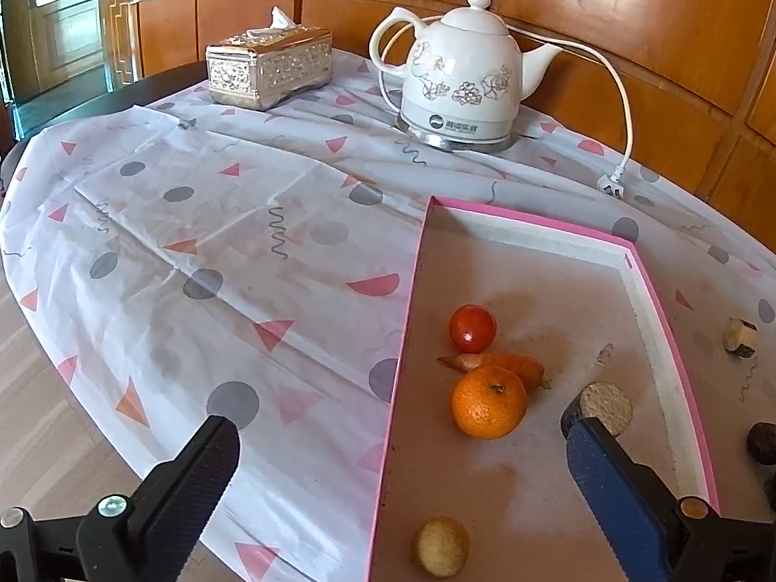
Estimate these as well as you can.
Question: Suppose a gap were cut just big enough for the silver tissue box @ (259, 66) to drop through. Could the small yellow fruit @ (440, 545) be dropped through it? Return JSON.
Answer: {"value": "yes"}

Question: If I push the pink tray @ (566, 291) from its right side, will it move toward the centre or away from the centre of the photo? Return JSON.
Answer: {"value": "toward the centre"}

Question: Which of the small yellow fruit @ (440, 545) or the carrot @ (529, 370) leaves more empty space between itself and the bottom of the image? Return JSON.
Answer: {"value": "the carrot"}

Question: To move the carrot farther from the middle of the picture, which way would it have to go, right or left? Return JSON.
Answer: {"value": "right"}

